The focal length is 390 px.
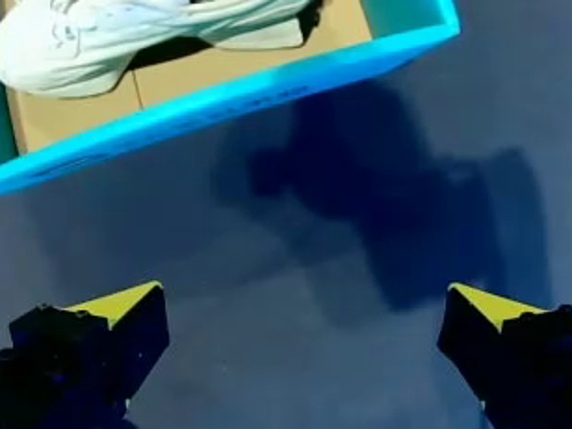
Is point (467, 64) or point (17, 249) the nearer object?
point (467, 64)

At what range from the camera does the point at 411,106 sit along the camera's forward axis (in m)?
0.323

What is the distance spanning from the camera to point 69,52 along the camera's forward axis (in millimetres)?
229

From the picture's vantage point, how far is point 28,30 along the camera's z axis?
0.223 m

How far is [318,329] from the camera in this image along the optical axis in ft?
1.197

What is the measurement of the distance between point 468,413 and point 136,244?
0.422m

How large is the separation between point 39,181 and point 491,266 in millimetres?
447

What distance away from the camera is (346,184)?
336 mm

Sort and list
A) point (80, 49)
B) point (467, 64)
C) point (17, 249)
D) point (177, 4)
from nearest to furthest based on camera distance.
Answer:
point (177, 4)
point (80, 49)
point (467, 64)
point (17, 249)

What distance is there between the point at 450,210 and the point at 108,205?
0.316 m

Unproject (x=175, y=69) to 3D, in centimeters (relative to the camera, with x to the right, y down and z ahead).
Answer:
(-9.6, -12.0, 30.8)

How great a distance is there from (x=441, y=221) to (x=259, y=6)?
249 millimetres

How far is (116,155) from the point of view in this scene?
324mm

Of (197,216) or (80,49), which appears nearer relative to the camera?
(80,49)

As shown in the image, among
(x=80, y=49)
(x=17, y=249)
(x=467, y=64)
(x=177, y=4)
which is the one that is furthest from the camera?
(x=17, y=249)

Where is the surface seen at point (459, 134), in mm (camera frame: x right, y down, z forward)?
(160, -70, 330)

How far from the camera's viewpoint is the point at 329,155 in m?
0.330

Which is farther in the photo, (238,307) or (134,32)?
(238,307)

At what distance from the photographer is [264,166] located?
0.331 meters

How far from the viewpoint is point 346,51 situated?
179 millimetres

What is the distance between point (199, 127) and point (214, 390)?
0.266 metres

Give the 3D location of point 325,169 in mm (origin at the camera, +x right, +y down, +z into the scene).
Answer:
(34, -38, 333)

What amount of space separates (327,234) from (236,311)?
0.364 feet
